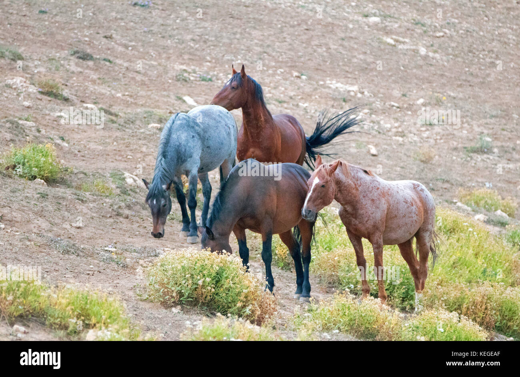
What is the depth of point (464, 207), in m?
25.547
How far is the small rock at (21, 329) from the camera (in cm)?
839.8
